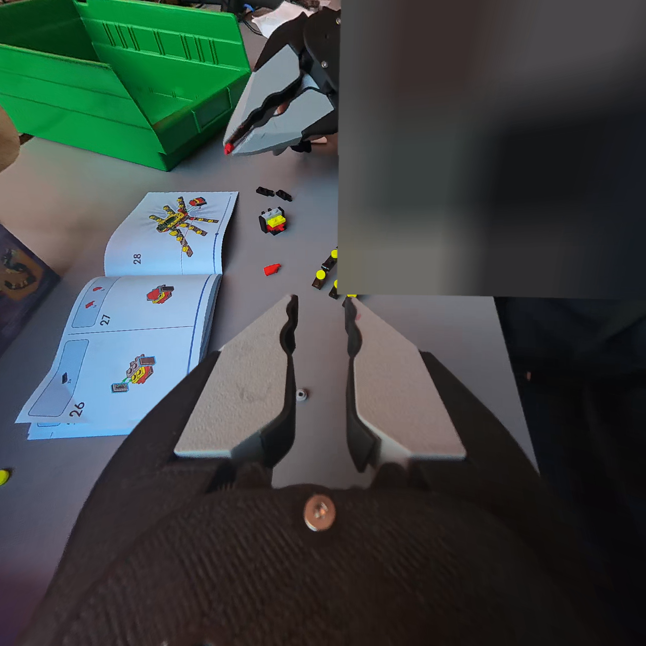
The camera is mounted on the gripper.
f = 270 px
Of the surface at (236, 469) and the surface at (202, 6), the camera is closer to the surface at (236, 469).
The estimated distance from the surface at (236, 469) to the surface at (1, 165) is 37 cm.
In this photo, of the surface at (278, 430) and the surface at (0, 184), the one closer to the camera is the surface at (278, 430).
